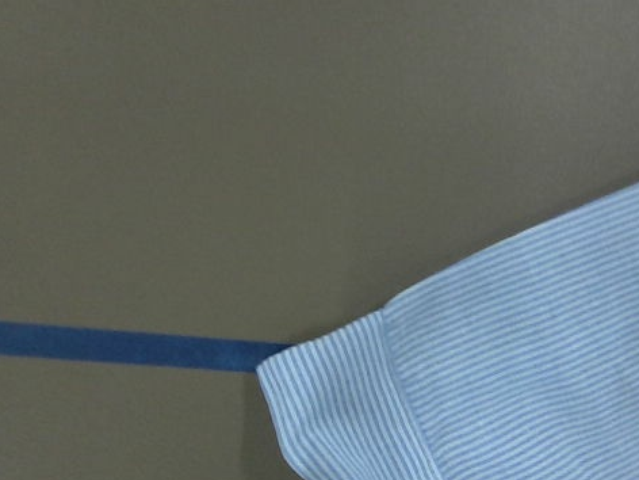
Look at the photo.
Query: Depth of the spot at (439, 358) from the viewer?
Options: 28 cm | 13 cm | 20 cm | 9 cm
Result: 20 cm
Query: How far back from the lens is the spot at (137, 298)?
Options: 9 cm | 19 cm
Result: 19 cm
Query: please estimate depth for the spot at (46, 56)
Options: 19 cm | 10 cm
Result: 19 cm
Query: Depth estimate for the spot at (521, 281), please.
Options: 20 cm | 47 cm | 72 cm | 31 cm
Result: 20 cm
Query: What's the camera's distance to the spot at (0, 208)?
Options: 19 cm | 27 cm
Result: 19 cm
Query: Give an estimate of the distance between the spot at (46, 56) and the spot at (137, 298).
Options: 17 cm | 36 cm | 8 cm
Result: 8 cm
Query: How far into the scene is the spot at (88, 42), counting from the camera?
Options: 29 cm | 19 cm
Result: 19 cm
